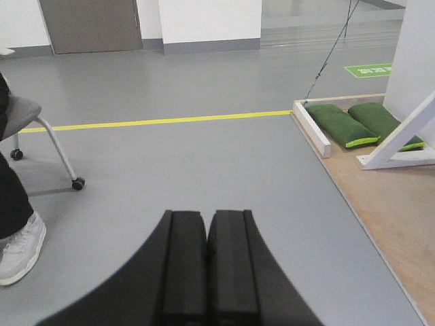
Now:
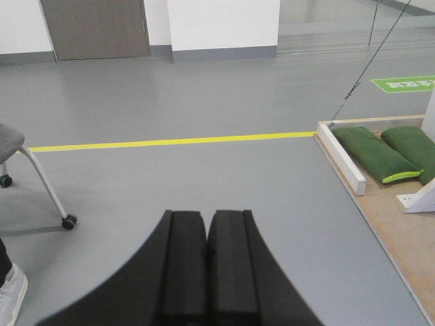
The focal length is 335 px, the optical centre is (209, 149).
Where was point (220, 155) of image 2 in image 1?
[208, 130]
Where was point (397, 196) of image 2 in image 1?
[357, 157]
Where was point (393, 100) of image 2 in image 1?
[362, 84]
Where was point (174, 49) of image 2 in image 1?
[165, 42]
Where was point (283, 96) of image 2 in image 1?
[265, 82]
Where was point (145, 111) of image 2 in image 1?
[139, 97]
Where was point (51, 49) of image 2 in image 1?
[49, 43]
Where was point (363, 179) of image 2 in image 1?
[329, 144]
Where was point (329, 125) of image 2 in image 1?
[303, 103]
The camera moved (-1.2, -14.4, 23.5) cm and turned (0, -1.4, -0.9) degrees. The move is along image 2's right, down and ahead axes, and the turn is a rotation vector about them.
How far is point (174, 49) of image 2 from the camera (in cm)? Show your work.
In image 1: (165, 42)
Lens distortion: small
With the camera's turn undone = (165, 42) rotated by (0, 1.4, 0.9) degrees = (175, 42)
Disparity in y = 42 - 49 = -7 px, too small to triangulate
Estimated depth ≈ 308.5 cm
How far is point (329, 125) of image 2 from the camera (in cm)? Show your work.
In image 1: (303, 103)
Lens distortion: small
With the camera's turn undone = (303, 103) rotated by (0, 1.4, 0.9) degrees = (313, 104)
Disparity in y = 104 - 125 = -21 px
Pixels from centre = 104 - 149 = -45 px
Depth = (focal length * move down - pixels from centre * move ahead) / disparity = (335 * (-14.4) - (-45) * 23.5) / (-21) = (-4824 - (-1057.5)) / (-21) = -3766.5 / (-21) = 179.4 cm
